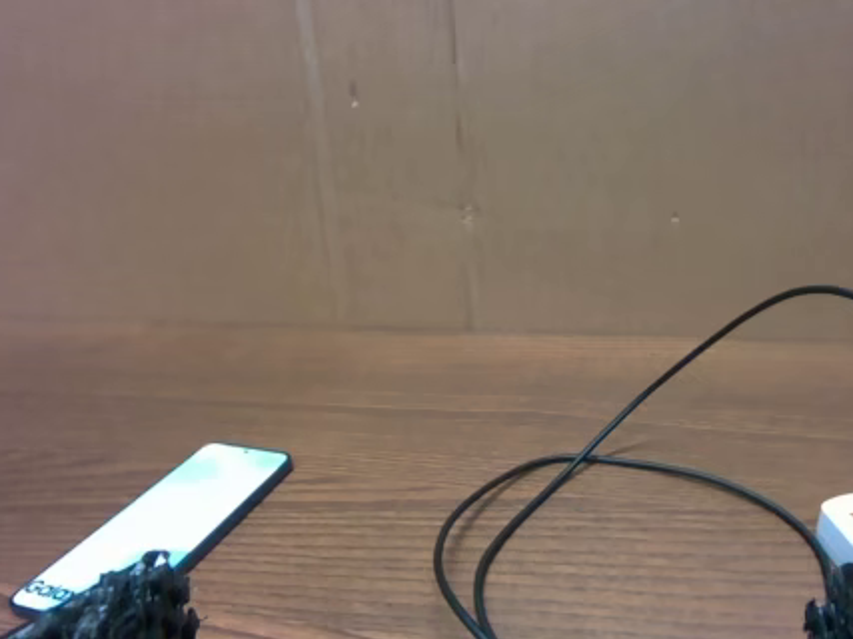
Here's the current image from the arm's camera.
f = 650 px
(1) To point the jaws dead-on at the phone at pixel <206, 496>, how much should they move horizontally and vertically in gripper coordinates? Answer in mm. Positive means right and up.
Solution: (-199, -183)
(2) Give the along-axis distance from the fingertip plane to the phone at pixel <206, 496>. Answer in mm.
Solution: 267
